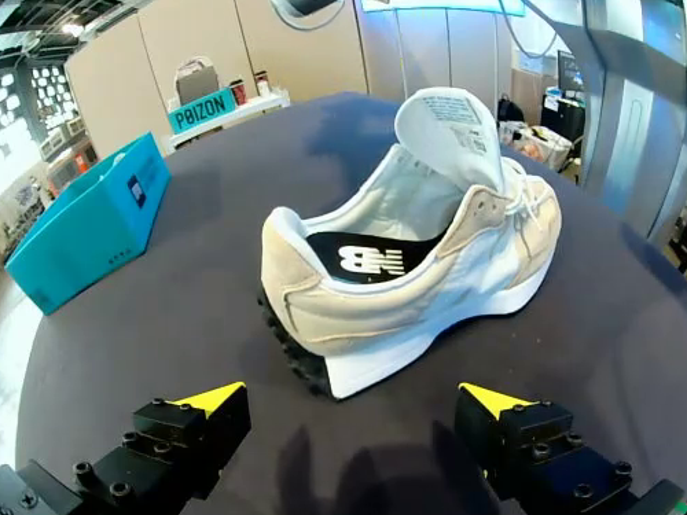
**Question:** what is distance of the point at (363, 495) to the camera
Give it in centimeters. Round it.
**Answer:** 13 cm.

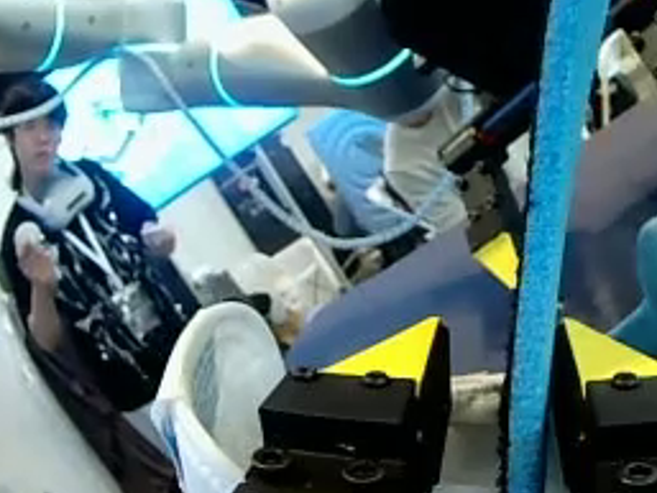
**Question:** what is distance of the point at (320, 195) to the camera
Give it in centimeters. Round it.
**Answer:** 444 cm.

